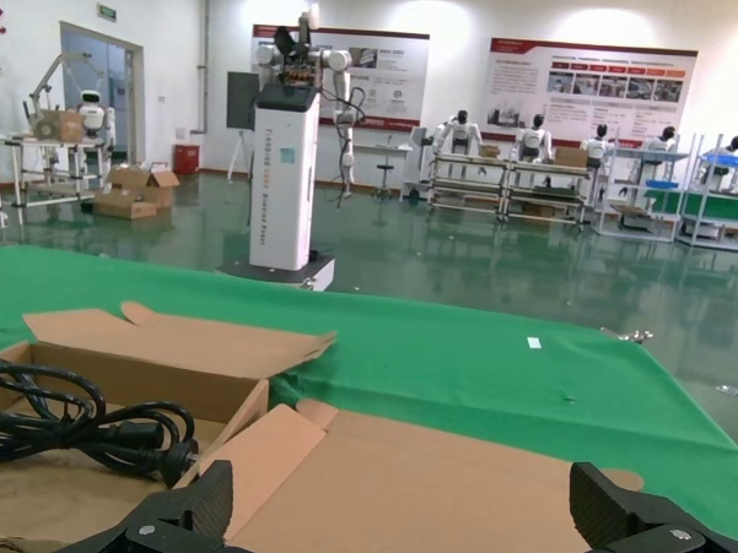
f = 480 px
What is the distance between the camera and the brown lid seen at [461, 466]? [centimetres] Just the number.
40.8
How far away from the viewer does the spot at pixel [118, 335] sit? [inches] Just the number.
22.4
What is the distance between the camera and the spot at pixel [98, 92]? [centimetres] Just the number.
546.4
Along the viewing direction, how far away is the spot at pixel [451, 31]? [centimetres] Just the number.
605.6
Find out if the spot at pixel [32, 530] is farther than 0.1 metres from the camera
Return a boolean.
true
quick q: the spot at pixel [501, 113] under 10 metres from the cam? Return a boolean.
true
